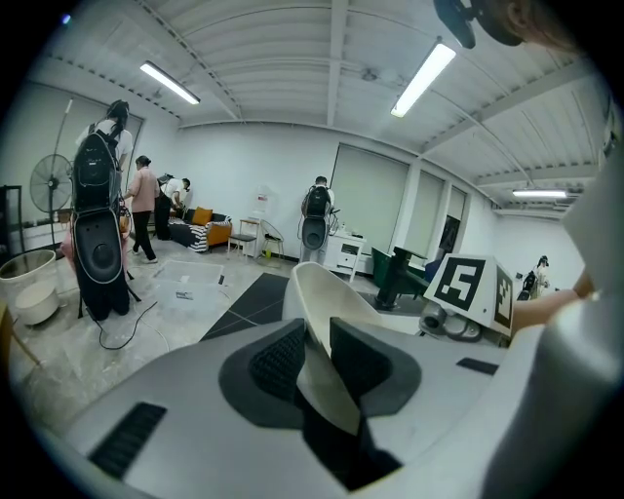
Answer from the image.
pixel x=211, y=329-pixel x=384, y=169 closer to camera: pixel x=211, y=329
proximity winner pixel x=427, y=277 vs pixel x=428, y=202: pixel x=427, y=277
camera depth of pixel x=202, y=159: 2.6 m
